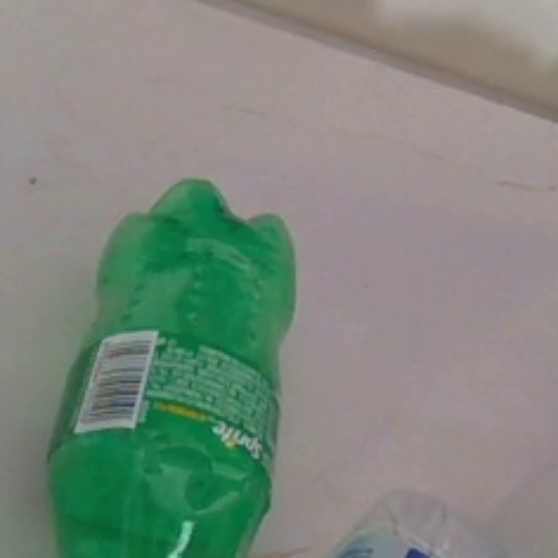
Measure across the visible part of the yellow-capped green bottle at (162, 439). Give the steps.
Real size ≈ 5.5 cm
Endpoints: (60, 414), (269, 467)
Size in pixels = √((269 - 60)² + (467 - 414)²) = 216 px
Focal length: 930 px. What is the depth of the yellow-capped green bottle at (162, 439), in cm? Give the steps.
Depth = focal length · real size / size in pixels = 930 · 5.5 / 216 = 23.7 cm
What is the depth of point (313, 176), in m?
0.40
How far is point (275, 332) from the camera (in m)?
0.27
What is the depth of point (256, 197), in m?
0.38
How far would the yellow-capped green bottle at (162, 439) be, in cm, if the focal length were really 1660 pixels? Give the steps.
Depth = focal length · real size / size in pixels = 1660 · 5.5 / 216 = 42.3 cm
